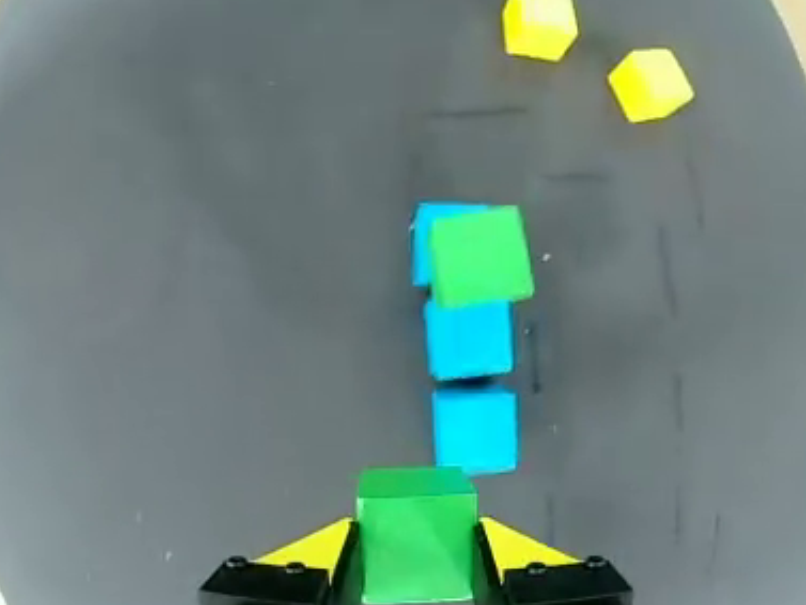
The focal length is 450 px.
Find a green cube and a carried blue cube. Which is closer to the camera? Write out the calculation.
Green cube: pixel (477, 249), depth ~ 14.1 cm
Carried blue cube: pixel (473, 417), depth ~ 17.4 cm
Depths: 14.1 < 17.4
Closer: green cube
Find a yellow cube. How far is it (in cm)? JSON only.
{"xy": [648, 82], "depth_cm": 17.6}
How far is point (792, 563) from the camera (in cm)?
23.5
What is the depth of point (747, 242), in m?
0.215
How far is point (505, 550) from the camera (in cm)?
8.7
